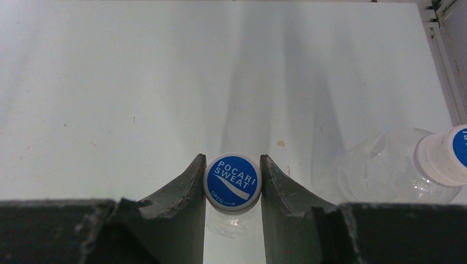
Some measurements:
[request] After a horizontal mirror of the image, is the blue cap at column 232, row 174 found to the right or left of the bottle at column 404, row 167?
[reply] right
[request] Would it be wrong to deny that the blue cap at column 232, row 174 is to the left of the bottle at column 404, row 167, from the camera's perspective?
[reply] yes
